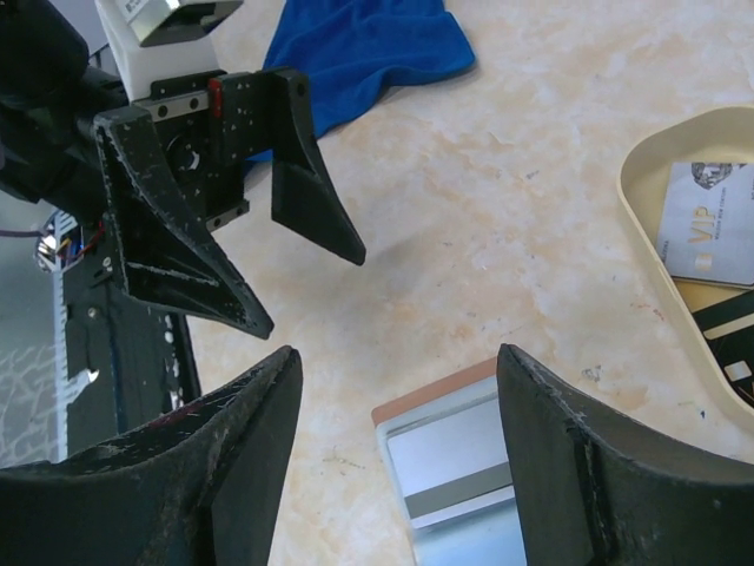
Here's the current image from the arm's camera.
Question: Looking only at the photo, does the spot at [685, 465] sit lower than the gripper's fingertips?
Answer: Yes

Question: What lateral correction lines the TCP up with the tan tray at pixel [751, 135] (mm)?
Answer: Right 212 mm

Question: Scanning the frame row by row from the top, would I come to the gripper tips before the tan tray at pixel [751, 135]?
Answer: No

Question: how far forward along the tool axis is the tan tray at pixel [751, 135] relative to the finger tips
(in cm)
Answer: 19 cm

